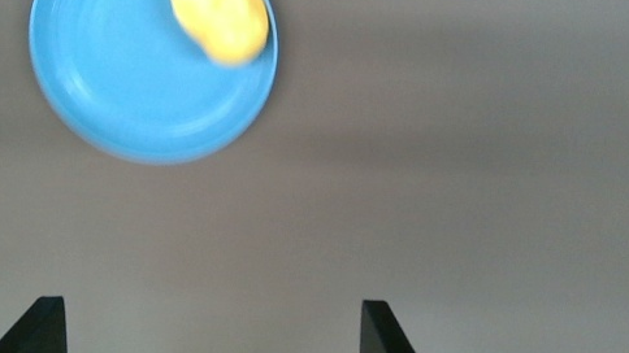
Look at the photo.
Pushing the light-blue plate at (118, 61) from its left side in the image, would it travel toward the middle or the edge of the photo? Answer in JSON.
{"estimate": "the middle"}
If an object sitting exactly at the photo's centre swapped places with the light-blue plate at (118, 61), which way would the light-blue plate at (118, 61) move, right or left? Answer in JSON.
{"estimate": "right"}
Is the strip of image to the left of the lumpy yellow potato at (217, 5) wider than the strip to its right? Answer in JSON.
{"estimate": "no"}
